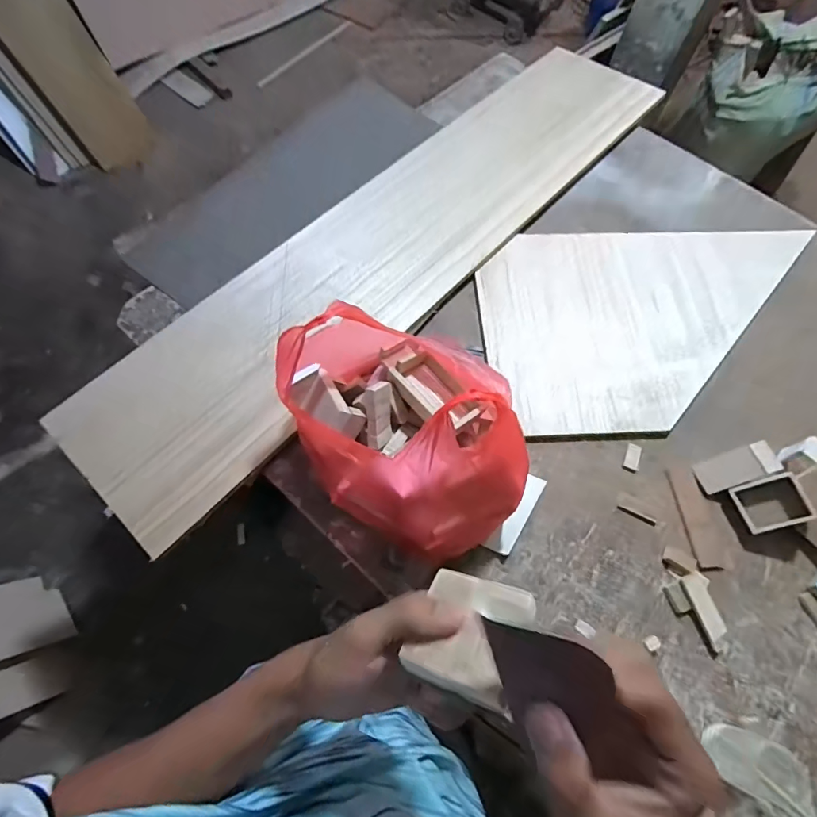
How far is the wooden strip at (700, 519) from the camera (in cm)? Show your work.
Edge pixels: (679, 467), (716, 570)
Actual span ~ 17.6 cm
Apparent span = sqrt((716 - 679)**2 + (570 - 467)**2) = 109 px
Focal length ~ 440 px
Depth = focal length * actual span / apparent span = 440 * 17.6 / 109 = 71.0 cm
